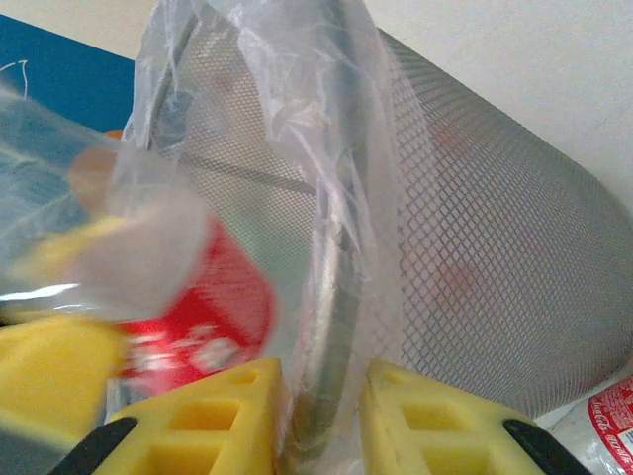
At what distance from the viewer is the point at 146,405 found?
0.224 ft

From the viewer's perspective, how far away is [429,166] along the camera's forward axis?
5.98 inches

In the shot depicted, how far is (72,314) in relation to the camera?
0.12 meters

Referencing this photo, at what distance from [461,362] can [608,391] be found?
5.79 inches

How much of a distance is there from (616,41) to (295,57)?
0.30 m

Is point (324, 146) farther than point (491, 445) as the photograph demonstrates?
Yes

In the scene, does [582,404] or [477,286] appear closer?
[477,286]

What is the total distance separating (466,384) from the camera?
157 mm

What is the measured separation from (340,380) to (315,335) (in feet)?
0.04

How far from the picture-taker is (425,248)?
0.464 ft

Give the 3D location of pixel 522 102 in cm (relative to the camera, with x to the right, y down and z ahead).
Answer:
(18.4, -11.9, 34.1)

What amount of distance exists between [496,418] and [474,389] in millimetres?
108

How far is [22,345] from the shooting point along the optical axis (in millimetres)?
110

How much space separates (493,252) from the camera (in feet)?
0.53

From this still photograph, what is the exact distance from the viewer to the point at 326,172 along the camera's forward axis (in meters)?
0.10

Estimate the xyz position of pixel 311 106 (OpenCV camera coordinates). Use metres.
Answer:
(-0.001, -0.035, 0.103)

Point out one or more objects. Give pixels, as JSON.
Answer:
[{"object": "crinkled clear plastic bag", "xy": [248, 119]}]

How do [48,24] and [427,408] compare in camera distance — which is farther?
[48,24]
